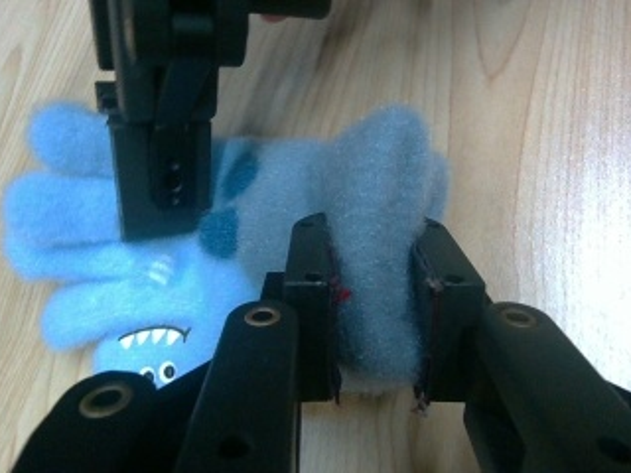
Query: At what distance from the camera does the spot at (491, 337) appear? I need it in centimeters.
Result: 6.6 cm.
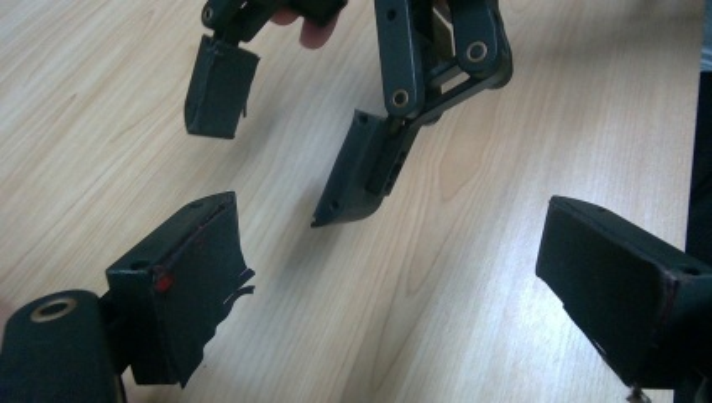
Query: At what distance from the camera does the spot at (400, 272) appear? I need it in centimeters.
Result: 19.7 cm.
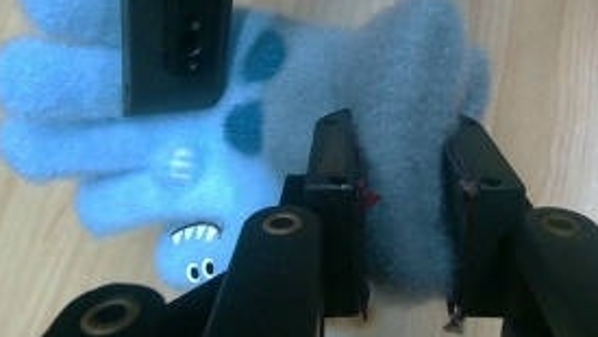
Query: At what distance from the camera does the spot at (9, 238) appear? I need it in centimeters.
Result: 27.7 cm.
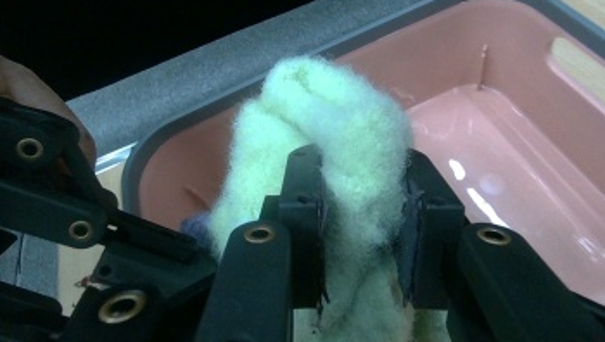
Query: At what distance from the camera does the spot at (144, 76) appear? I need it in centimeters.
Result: 115.3 cm.
